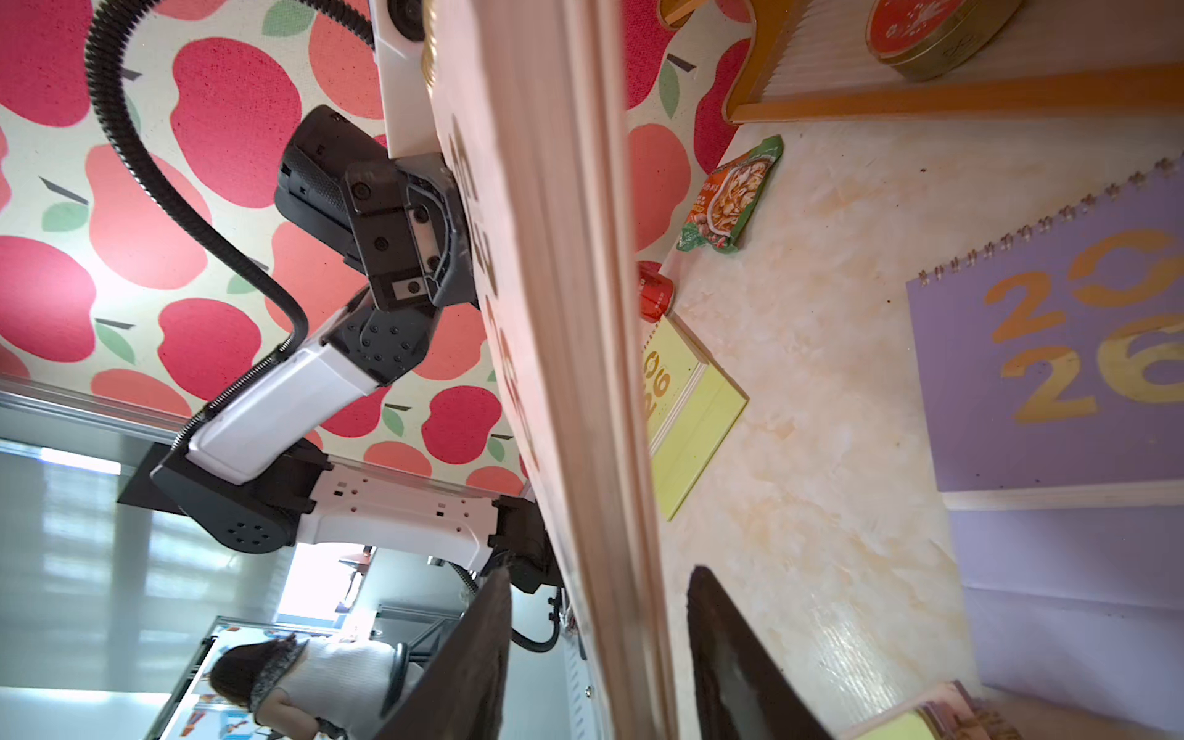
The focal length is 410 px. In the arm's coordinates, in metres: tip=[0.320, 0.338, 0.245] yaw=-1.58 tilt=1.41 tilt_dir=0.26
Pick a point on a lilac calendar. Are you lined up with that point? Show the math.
Lilac calendar: at (1050, 319)
Going straight down, the gripper lands at: (1057, 698)
Error right in the image ≈ 0.091 m
Error up in the image ≈ 0.138 m
Image right, in the arm's axes = (cos(yaw), sin(yaw)) = (cos(-1.58), sin(-1.58)) = (-0.009, -1.000)
Image up, in the arm's axes = (-sin(yaw), cos(yaw)) = (1.000, -0.009)
Move = error right × image right + error up × image up = 0.091 × (-0.009, -1.000) + 0.138 × (1.000, -0.009) = (0.137, -0.092) m
Target = tip + move = (0.320, 0.338) + (0.137, -0.092) = (0.457, 0.246) m
Distance to move = √(0.137² + (-0.092)²) = 0.165 m
Lined up (within 0.02 m)? 0.165 ≥ 0.02, so no
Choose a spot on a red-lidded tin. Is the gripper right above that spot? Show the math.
Red-lidded tin: at (922, 34)
Going straight down, the gripper lands at: (1057, 698)
Error right in the image ≈ 0.162 m, ignoring height (the point only appears left of the landing spot because of the viewpoint)
Error up in the image ≈ 0.339 m
Image right, in the arm's axes = (cos(yaw), sin(yaw)) = (cos(-1.58), sin(-1.58)) = (-0.009, -1.000)
Image up, in the arm's axes = (-sin(yaw), cos(yaw)) = (1.000, -0.009)
Move = error right × image right + error up × image up = 0.162 × (-0.009, -1.000) + 0.339 × (1.000, -0.009) = (0.338, -0.165) m
Target = tip + move = (0.320, 0.338) + (0.338, -0.165) = (0.658, 0.173) m
Distance to move = √(0.338² + (-0.165)²) = 0.376 m
Lined up (within 0.02 m)? 0.376 ≥ 0.02, so no
